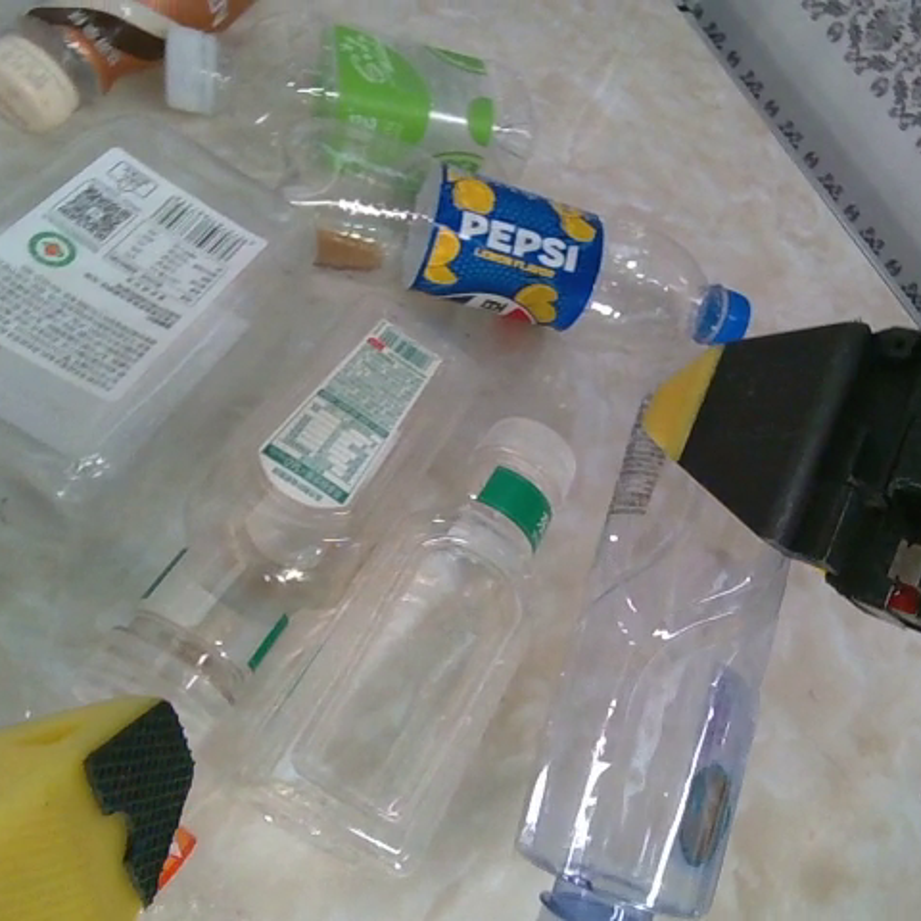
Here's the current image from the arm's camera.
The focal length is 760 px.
(1) If the arm slides the white label @ (83, 269) to the right in the image, does that move it away from or toward the blue Pepsi bottle @ (515, 252)?
Solution: toward
(2) To keep the blue Pepsi bottle @ (515, 252) from colliding with the white label @ (83, 269), which sideways direction in the image should it not be moved, left or right?
Solution: left
